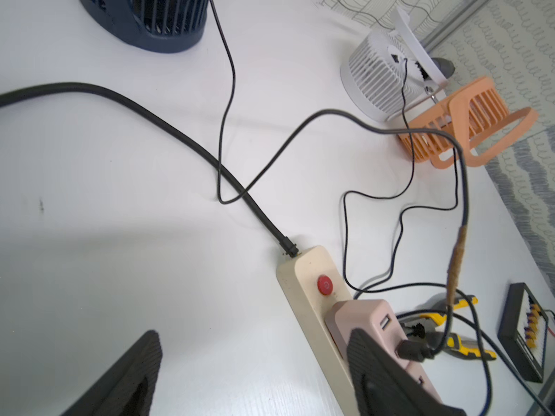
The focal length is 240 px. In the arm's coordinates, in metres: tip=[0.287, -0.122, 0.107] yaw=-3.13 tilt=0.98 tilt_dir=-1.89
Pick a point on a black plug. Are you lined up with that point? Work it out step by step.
Black plug: pixel (410, 351)
Where the gripper would land, going straight down: (196, 334)
Error right in the image ≈ 0.120 m
Error up in the image ≈ -0.008 m
Image right, in the arm's axes = (cos(yaw), sin(yaw)) = (cos(-3.13), sin(-3.13)) = (-1.000, -0.012)
Image up, in the arm's axes = (-sin(yaw), cos(yaw)) = (0.012, -1.000)
Move = error right × image right + error up × image up = 0.120 × (-1.000, -0.012) + (-0.008) × (0.012, -1.000) = (-0.120, 0.007) m
Target = tip + move = (0.287, -0.122) + (-0.120, 0.007) = (0.167, -0.115) m
Length of the move = √((-0.120)² + 0.007²) = 0.120 m
Lined up (within 0.02 m)? 0.120 ≥ 0.02, so no
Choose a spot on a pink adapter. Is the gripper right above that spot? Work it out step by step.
Pink adapter: pixel (360, 316)
Where the gripper would land, going straight down: (196, 334)
Error right in the image ≈ 0.104 m
Error up in the image ≈ 0.011 m
Image right, in the arm's axes = (cos(yaw), sin(yaw)) = (cos(-3.13), sin(-3.13)) = (-1.000, -0.012)
Image up, in the arm's axes = (-sin(yaw), cos(yaw)) = (0.012, -1.000)
Move = error right × image right + error up × image up = 0.104 × (-1.000, -0.012) + 0.011 × (0.012, -1.000) = (-0.104, -0.012) m
Target = tip + move = (0.287, -0.122) + (-0.104, -0.012) = (0.183, -0.134) m
Length of the move = √((-0.104)² + (-0.012)²) = 0.105 m
Lined up (within 0.02 m)? 0.105 ≥ 0.02, so no
